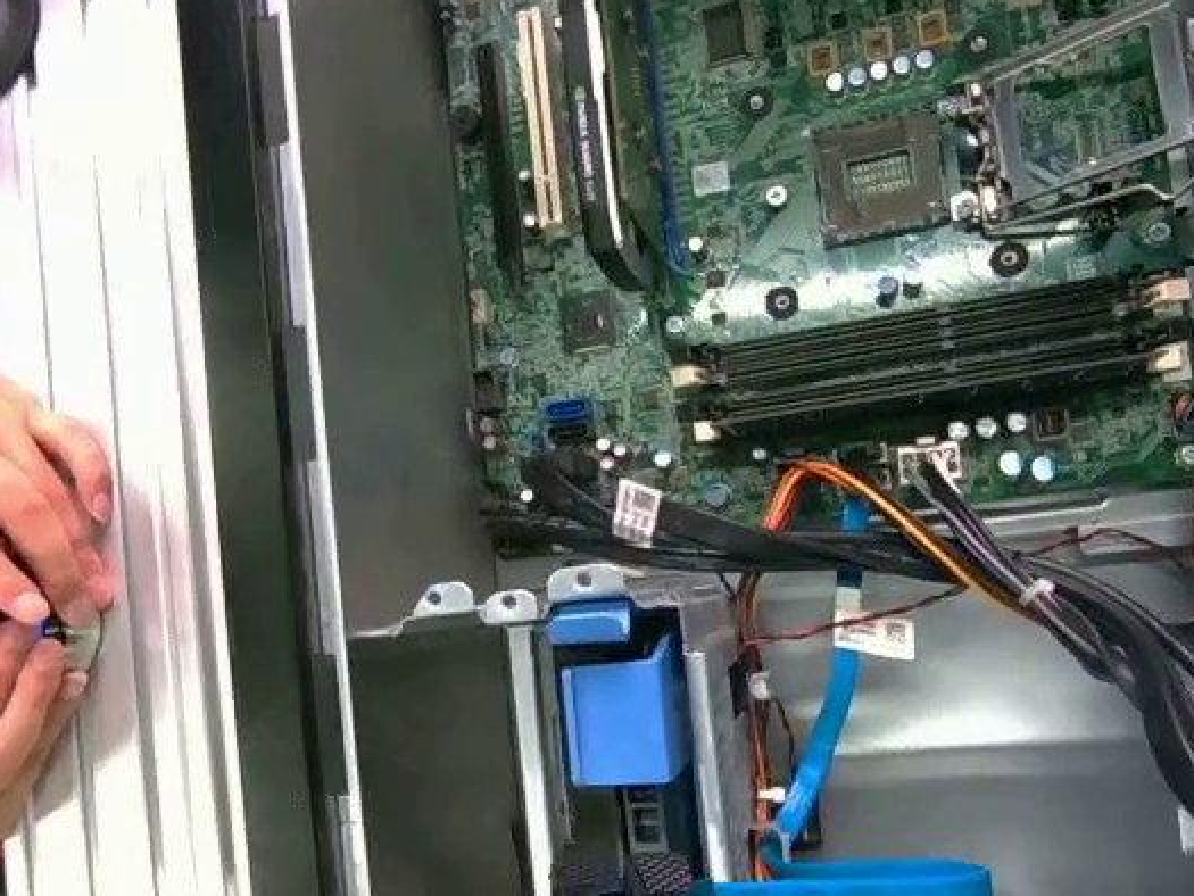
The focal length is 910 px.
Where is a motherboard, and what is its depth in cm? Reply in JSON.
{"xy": [872, 230], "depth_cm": 31.4}
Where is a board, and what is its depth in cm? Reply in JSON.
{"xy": [740, 92], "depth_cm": 33.1}
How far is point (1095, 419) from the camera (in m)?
0.292
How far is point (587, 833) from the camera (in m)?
0.202
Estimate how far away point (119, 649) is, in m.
0.438
